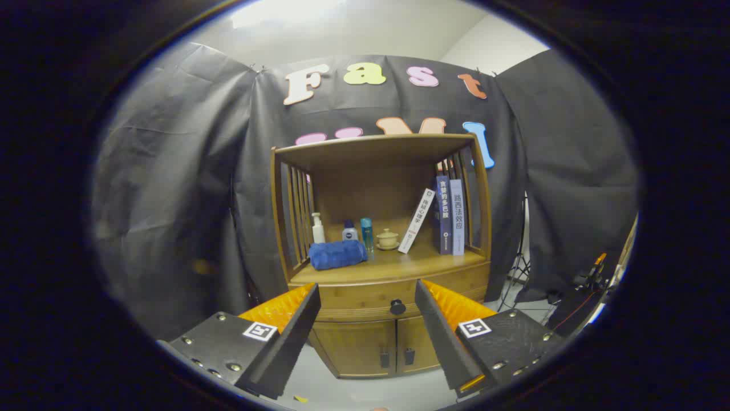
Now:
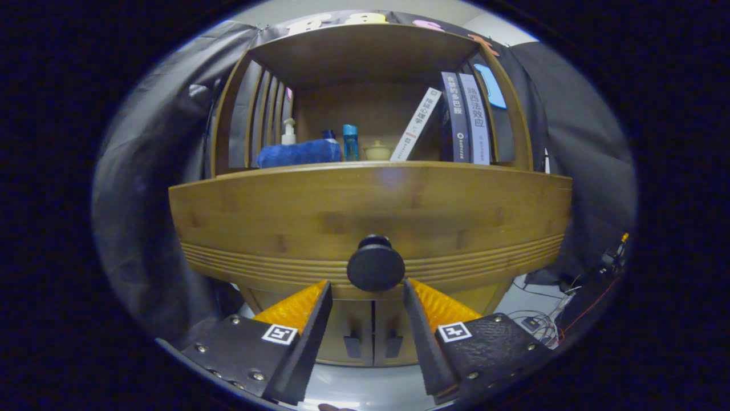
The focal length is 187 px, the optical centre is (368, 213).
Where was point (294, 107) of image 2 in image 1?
[314, 191]
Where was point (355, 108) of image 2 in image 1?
[365, 192]
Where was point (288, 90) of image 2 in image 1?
[307, 176]
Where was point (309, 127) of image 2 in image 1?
[328, 210]
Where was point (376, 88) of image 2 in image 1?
[381, 173]
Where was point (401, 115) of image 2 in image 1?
[403, 198]
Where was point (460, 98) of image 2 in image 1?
[448, 203]
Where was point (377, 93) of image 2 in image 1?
[382, 178]
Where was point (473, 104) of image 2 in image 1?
[457, 210]
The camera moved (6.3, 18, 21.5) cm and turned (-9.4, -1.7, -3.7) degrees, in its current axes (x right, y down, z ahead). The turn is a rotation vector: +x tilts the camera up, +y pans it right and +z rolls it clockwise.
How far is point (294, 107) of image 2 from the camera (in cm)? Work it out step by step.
Match in image 1: (314, 191)
Lens distortion: too large to triangulate
Estimated depth: about 50.6 cm
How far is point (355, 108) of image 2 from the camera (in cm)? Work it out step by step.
Match in image 1: (365, 192)
Lens distortion: too large to triangulate
Estimated depth: about 52.1 cm
